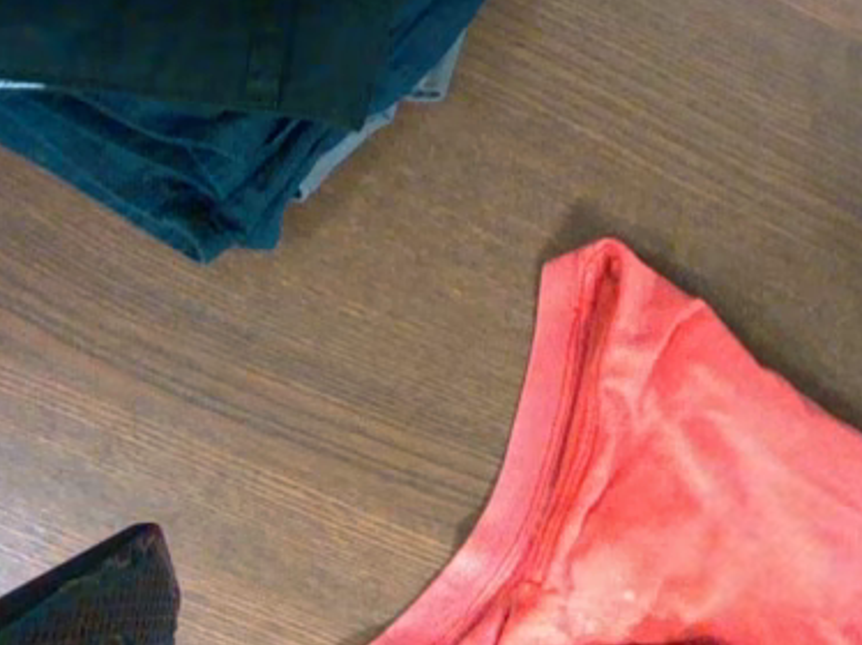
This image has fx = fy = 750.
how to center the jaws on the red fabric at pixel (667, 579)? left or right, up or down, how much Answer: 5.0 centimetres right, 16.1 centimetres down
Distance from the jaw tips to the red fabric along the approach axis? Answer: About 14.9 centimetres
